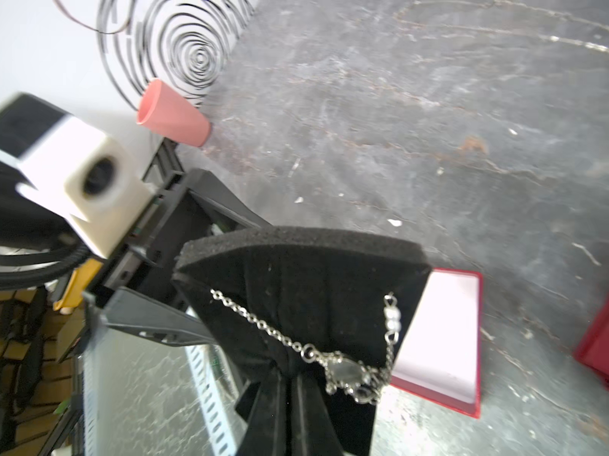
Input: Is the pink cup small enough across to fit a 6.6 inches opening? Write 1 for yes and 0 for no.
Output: 1
